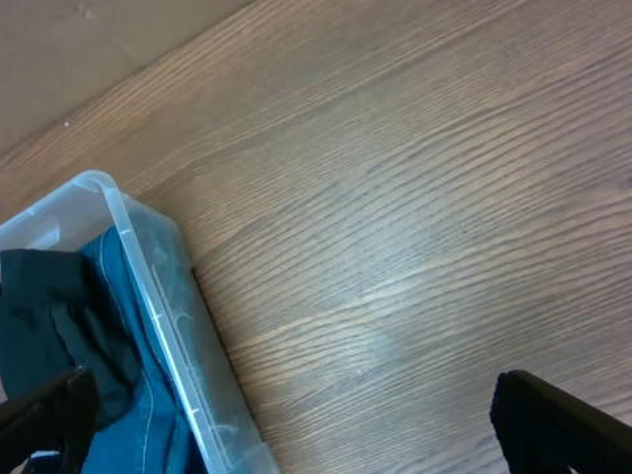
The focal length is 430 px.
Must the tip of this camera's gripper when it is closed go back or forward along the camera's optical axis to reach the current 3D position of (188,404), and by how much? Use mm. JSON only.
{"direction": "forward", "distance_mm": 232}

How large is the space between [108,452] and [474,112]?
0.498m

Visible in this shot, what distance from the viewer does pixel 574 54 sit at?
0.427 meters

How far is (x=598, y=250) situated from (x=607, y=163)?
3.23 inches

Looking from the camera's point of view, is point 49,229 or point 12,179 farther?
point 12,179

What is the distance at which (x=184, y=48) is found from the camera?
1.753ft

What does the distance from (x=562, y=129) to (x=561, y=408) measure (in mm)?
418

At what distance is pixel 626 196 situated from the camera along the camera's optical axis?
400 millimetres

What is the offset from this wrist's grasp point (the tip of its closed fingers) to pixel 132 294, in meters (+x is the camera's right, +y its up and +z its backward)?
(-0.172, -0.021, -0.306)

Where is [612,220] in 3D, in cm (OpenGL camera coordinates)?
(27.0, 1.5, -40.0)

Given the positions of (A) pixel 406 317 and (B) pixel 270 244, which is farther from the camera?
(B) pixel 270 244

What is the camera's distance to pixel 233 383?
0.435 metres

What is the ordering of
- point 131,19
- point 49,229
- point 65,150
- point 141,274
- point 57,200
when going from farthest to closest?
1. point 65,150
2. point 131,19
3. point 49,229
4. point 57,200
5. point 141,274

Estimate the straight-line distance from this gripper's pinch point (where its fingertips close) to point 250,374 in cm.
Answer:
38.6

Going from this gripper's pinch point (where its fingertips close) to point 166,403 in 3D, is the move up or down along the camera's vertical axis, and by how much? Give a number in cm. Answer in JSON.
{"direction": "down", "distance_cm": 12.2}

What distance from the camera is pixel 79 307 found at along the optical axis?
0.391 meters

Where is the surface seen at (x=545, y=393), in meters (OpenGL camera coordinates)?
(0.042, -0.029, -0.080)

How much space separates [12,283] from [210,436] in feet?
0.854

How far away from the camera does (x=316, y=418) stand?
437mm

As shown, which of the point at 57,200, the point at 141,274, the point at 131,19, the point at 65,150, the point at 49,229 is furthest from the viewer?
the point at 65,150

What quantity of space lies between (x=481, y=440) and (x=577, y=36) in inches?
15.75

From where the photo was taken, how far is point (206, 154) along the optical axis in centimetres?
50.7

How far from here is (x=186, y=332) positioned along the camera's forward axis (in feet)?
1.269

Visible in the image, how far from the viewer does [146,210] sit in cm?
44.2

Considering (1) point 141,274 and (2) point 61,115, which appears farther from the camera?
(2) point 61,115

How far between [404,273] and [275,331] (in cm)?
14.9

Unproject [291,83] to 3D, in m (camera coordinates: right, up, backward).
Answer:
(-0.029, 0.178, -0.493)
